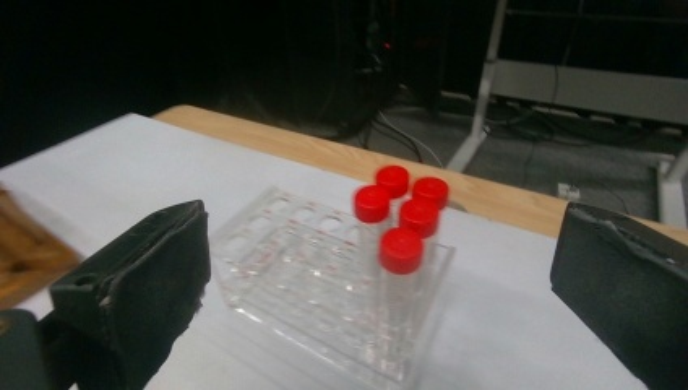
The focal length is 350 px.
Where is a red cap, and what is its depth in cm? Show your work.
Location: (399, 242)
Opposite edges: (401, 228), (401, 273)
Span in pixels = 273 − 228 = 45 px
Physical span ≈ 2.1 cm
Depth = focal length × physical span / span in pixels = 350 × 2.1 / 45 = 16.3 cm
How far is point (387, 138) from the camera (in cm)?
178.0
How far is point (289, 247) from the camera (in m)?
0.244
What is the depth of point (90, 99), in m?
1.113
